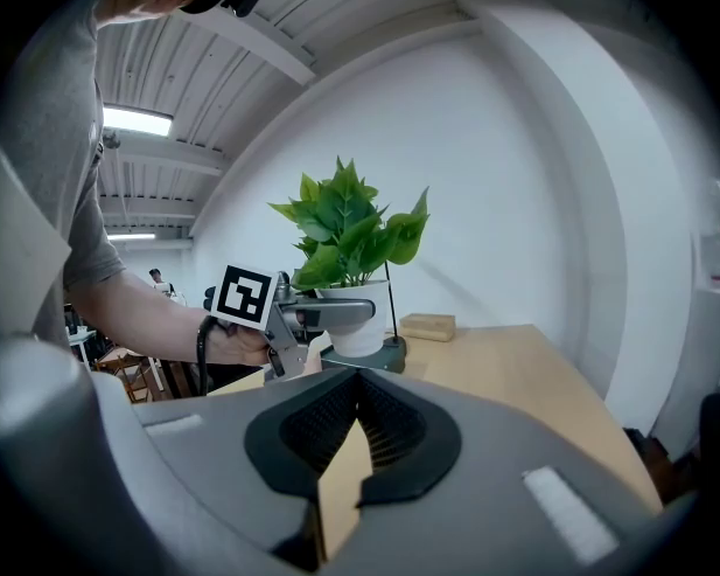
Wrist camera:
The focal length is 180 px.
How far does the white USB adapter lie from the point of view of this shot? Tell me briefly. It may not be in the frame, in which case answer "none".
none
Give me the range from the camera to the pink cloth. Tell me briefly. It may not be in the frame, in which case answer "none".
none
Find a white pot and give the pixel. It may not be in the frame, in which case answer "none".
361,323
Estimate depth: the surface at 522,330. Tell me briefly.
The range from the camera to the surface at 522,330 is 54.5 cm.
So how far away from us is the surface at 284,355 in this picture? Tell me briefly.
From the viewpoint of this photo, the surface at 284,355 is 19.2 cm away.
